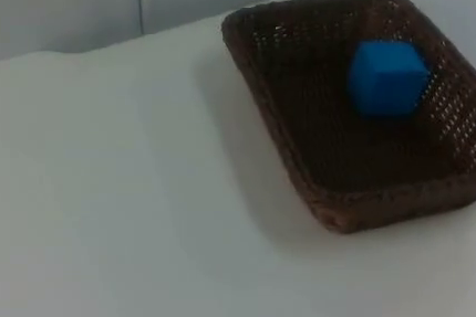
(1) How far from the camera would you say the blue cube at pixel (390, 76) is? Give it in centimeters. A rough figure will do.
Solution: 61
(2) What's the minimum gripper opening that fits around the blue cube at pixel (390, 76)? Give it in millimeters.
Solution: 73
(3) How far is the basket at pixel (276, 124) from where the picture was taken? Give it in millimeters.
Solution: 558
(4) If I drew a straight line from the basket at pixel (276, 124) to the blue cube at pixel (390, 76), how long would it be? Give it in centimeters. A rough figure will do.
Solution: 13
